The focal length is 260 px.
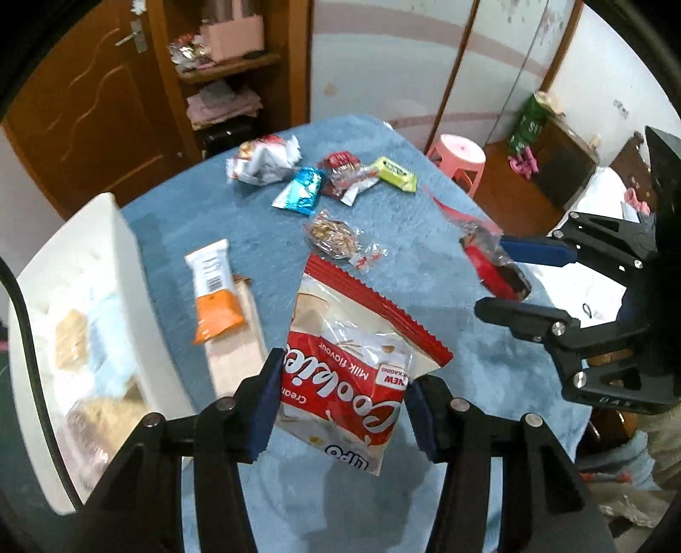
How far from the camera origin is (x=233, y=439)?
6.3 cm

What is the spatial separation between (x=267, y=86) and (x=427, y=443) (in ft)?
3.362

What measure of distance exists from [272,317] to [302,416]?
0.536 ft

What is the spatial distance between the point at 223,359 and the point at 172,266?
13.8 cm

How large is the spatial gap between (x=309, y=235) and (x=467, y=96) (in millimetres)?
1403

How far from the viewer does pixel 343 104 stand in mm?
766

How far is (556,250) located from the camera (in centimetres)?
11.7

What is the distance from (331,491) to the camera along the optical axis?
186mm

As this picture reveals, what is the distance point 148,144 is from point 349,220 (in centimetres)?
131.7

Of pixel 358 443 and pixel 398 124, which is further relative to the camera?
pixel 398 124

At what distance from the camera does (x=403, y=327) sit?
0.348 ft

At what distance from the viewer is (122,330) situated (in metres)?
0.154

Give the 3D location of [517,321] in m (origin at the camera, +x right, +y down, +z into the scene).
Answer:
(0.090, 0.017, 0.109)

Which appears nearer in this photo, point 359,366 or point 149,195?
point 359,366

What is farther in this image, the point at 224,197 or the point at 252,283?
the point at 224,197

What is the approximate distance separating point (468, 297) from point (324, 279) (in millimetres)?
231

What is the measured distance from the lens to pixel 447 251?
0.302 meters

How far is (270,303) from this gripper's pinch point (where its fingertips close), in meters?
0.146

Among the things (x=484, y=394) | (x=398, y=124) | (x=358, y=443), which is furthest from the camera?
(x=398, y=124)

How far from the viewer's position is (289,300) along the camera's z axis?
261 millimetres

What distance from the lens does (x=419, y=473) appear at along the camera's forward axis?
0.196 meters

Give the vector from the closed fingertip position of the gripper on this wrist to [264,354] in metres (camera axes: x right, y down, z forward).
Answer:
(-0.068, 0.025, 0.098)

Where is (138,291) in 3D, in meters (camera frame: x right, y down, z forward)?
(-0.203, 0.002, 0.208)

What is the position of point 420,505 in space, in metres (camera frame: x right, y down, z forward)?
(0.080, 0.212, 0.181)

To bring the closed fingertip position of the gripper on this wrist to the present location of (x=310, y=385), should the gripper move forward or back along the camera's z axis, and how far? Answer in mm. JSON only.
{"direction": "back", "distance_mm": 32}

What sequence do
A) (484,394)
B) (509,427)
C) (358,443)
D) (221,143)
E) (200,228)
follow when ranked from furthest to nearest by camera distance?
(221,143) → (200,228) → (484,394) → (358,443) → (509,427)

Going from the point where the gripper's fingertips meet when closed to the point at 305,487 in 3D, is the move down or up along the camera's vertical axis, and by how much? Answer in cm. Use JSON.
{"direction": "down", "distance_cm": 14.6}
